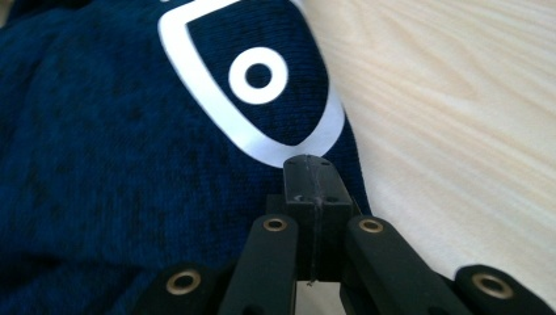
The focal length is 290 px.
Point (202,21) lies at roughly 0.139 m from the camera.
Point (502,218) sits 0.109 m from the camera.
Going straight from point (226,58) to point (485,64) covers 0.127 m.
